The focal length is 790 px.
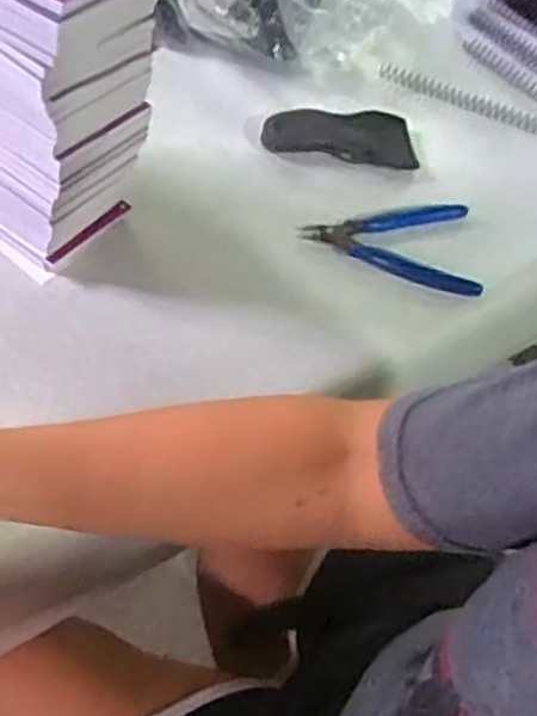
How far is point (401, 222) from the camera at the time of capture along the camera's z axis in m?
0.602

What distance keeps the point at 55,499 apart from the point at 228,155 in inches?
14.06

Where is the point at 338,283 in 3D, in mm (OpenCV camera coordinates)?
(43, -51, 563)

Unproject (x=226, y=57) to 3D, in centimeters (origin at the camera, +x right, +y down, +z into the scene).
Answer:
(-4.0, -25.1, 67.3)

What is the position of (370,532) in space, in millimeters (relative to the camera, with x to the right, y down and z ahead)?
(42, 79, 370)

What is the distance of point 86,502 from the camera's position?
1.172 feet

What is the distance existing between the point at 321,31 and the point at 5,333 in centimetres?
34.9

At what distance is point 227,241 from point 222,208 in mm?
34

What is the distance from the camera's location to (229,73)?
2.198 feet

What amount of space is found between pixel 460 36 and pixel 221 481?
0.555 m

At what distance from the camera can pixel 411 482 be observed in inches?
13.40

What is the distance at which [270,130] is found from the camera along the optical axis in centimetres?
61.7

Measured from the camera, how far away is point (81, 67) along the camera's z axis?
402 mm

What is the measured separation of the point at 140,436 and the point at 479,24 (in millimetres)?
585

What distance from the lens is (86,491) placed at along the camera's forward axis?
1.167 ft

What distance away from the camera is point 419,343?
0.550 meters

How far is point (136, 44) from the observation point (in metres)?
0.432
